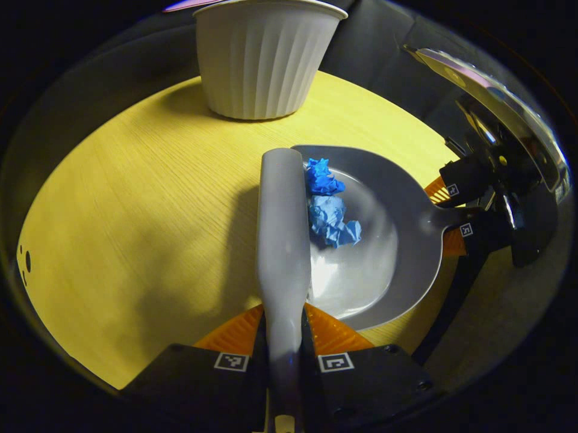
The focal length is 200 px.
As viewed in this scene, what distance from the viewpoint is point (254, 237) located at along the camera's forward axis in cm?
20.5

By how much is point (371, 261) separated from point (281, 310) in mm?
137

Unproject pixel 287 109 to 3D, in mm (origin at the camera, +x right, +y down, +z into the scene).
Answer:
(-2, -212, 287)

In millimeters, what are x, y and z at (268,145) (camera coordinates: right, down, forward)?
(-30, -120, 270)

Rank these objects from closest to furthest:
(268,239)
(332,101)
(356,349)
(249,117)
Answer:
(356,349) → (268,239) → (249,117) → (332,101)

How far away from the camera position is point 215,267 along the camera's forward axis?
18.5cm

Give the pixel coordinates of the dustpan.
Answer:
(376,252)

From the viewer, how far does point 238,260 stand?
0.192 metres

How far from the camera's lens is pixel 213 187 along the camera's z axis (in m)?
0.226

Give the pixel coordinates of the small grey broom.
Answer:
(282, 228)

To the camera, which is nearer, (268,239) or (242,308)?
(268,239)

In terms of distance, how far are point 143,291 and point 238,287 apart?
0.115 meters

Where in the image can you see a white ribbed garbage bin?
(261, 60)

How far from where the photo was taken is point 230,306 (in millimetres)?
168

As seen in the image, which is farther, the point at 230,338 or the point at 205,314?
the point at 205,314

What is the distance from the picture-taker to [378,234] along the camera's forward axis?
21.6 cm

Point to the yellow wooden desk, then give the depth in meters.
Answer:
(141, 210), 0.195 meters

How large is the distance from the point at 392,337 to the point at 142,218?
1.158 ft

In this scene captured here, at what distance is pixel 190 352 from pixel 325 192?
186mm

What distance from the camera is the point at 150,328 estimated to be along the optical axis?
0.137m

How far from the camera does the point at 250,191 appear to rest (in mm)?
231
